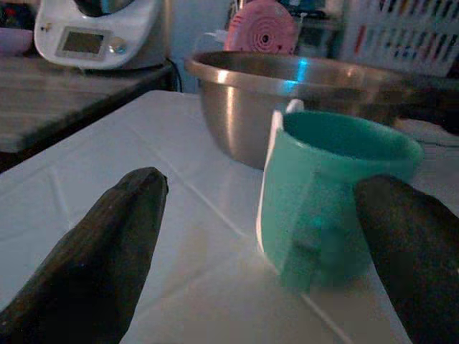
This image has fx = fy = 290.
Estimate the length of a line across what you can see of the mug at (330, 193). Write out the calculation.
Actual size ≈ 10.9 cm
Edges: (303, 291), (353, 117)
Apparent size = √((353 - 303)² + (291 - 117)²) = 181 px
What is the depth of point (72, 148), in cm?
31.1
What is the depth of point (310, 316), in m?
0.148
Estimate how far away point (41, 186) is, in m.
0.239
